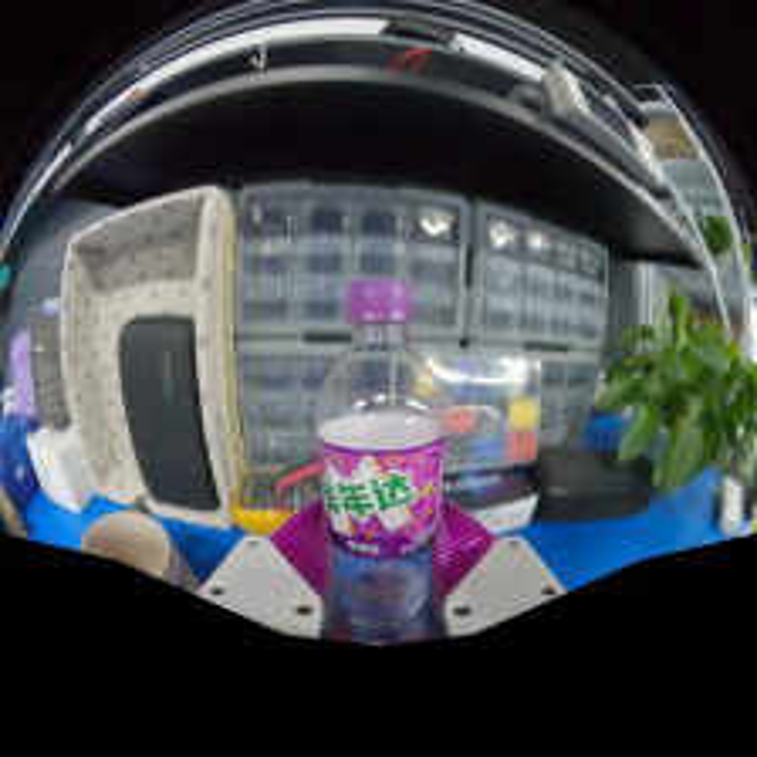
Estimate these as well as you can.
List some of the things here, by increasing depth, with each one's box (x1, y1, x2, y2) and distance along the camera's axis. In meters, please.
black case: [118, 318, 220, 510], 0.215 m
black case: [531, 446, 656, 520], 0.267 m

